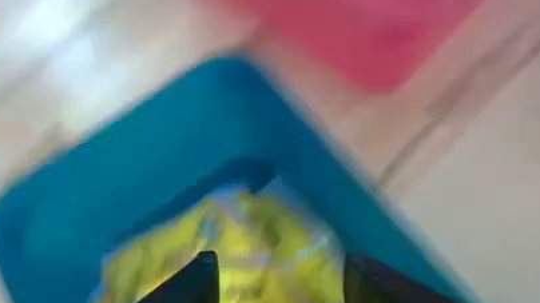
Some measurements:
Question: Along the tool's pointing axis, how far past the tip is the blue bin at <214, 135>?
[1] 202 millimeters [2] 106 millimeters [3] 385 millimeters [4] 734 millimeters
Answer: 2

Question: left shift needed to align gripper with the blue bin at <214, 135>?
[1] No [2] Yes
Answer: 2

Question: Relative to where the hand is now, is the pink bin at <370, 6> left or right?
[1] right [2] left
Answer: 1

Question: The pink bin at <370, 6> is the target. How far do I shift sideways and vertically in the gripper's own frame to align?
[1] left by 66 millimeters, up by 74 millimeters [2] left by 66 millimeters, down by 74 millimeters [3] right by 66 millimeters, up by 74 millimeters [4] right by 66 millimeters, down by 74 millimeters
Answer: 3

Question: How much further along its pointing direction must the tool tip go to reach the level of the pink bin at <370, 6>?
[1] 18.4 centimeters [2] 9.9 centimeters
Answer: 1

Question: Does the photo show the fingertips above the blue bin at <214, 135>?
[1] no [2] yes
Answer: 1

